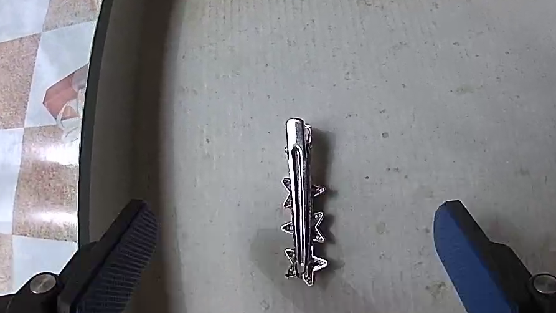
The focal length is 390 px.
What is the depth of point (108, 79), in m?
0.156
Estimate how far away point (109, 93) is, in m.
0.154
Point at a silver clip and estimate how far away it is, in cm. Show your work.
Position in the image: (306, 219)
Opposite edges: (301, 119), (305, 283)
Span in the image = √((305 - 301)² + (283 - 119)²) = 164 px
Real span ≈ 6.3 cm
Depth = focal length × real span / span in the image = 390 × 6.3 / 164 = 15.0 cm
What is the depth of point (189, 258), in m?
0.144
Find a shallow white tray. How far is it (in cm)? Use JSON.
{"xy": [468, 48], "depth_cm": 16.6}
